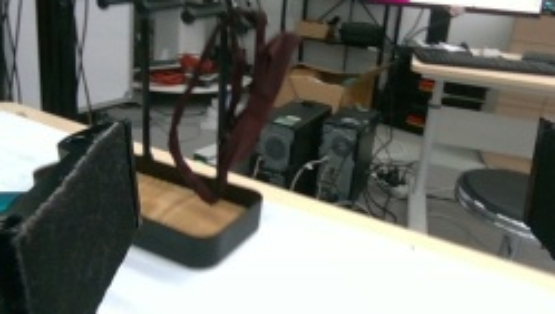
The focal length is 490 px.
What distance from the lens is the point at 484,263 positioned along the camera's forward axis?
424 millimetres

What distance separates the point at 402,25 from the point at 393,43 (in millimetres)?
130

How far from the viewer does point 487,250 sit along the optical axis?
1.727m

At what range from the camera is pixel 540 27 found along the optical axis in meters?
2.146

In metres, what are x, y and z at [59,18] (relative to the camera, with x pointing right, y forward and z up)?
(-0.622, 1.358, 0.395)

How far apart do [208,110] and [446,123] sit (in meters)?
1.594

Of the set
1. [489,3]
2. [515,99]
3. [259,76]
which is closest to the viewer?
[259,76]

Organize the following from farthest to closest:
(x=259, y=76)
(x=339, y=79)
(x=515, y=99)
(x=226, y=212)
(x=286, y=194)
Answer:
(x=339, y=79) → (x=515, y=99) → (x=286, y=194) → (x=226, y=212) → (x=259, y=76)

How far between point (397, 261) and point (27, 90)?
1761 mm

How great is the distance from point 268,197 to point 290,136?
114.3 cm

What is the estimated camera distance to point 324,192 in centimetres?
190.0

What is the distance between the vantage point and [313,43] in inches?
131.12

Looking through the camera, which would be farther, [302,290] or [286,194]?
[286,194]

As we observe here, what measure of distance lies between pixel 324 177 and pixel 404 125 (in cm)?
121.8

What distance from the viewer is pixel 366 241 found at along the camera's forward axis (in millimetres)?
438

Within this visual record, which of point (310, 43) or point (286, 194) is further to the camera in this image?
point (310, 43)

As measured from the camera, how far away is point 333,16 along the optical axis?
10.772ft

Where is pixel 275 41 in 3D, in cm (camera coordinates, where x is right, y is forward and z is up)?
(-0.1, 34.1, 8.3)

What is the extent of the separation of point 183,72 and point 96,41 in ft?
2.457

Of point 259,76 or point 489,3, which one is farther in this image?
point 489,3

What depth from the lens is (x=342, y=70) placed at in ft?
10.778

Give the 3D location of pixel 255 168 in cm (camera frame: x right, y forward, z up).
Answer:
(-8.0, 176.3, -3.8)

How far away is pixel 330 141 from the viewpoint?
1.835 metres
